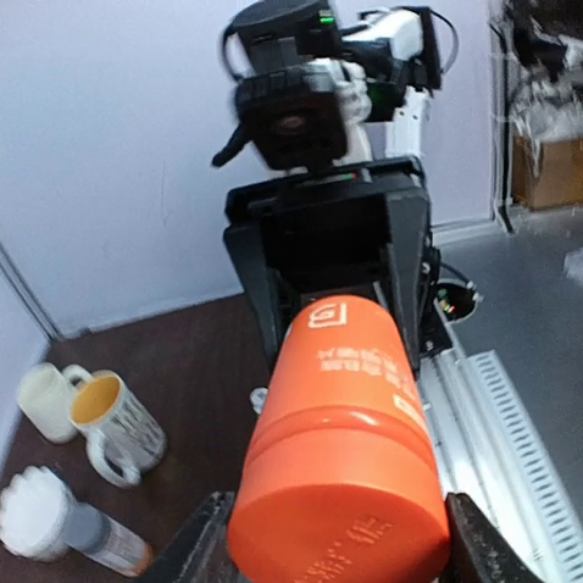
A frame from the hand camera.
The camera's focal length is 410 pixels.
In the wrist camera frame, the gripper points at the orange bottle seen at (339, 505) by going up.
